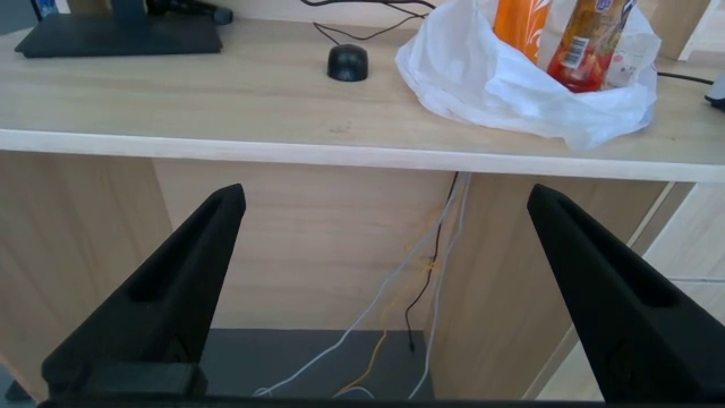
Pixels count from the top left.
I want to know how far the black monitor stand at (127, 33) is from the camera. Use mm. I'd estimate 500 mm.
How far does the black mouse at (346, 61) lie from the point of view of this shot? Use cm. I'd say 44.4 cm.
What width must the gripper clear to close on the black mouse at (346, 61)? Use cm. It measures about 4.7 cm.
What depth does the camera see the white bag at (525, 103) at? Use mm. Estimated at 300 mm.
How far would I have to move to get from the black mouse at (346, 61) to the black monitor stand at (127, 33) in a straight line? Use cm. My estimate is 31.4 cm.
